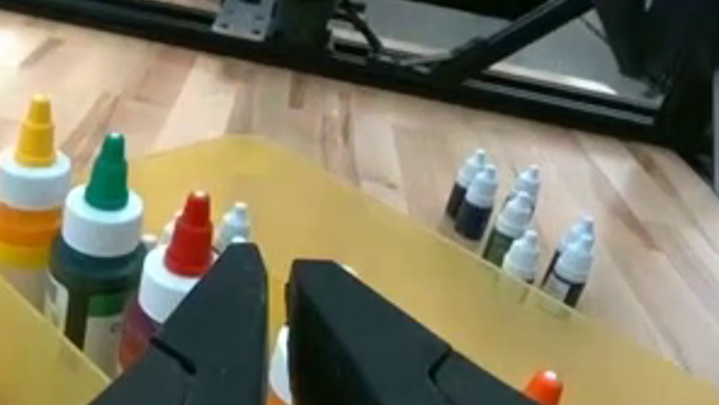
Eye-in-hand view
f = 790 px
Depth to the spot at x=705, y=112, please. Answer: 802 millimeters.
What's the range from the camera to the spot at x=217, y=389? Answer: 65 millimeters.
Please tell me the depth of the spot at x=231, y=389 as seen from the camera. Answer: 65 millimeters.
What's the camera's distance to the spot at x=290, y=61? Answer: 742 millimeters.
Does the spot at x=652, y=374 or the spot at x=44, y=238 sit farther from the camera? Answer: The spot at x=652, y=374.
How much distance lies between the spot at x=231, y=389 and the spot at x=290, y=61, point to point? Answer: 696 millimeters.
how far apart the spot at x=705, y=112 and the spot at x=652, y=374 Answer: 522 millimeters.
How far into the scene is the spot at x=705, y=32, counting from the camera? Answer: 769 millimeters.
